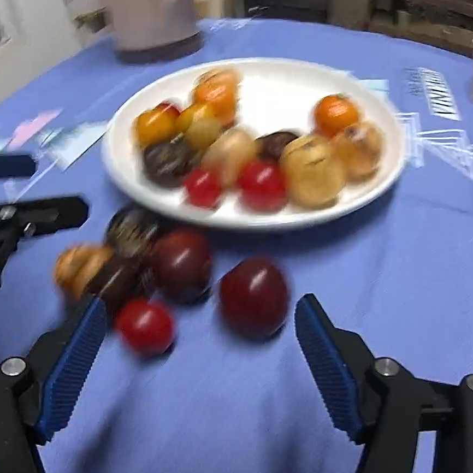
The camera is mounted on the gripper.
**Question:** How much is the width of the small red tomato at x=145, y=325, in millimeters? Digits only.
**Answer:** 32

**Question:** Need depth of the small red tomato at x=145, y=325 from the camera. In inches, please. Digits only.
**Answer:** 6.4

